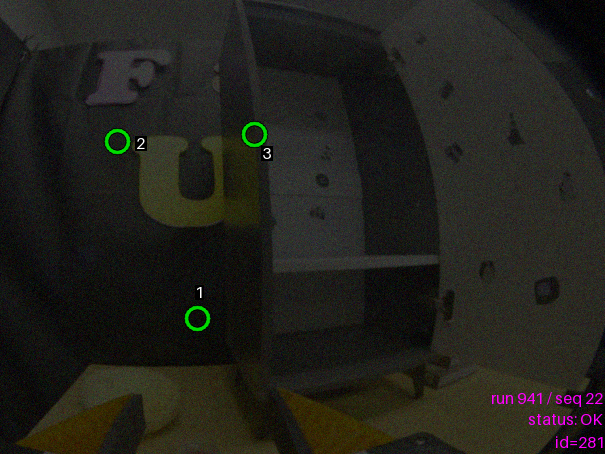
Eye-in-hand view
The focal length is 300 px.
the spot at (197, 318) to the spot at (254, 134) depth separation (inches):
12.5
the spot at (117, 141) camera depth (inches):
28.0
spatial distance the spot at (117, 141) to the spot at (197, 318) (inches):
25.4
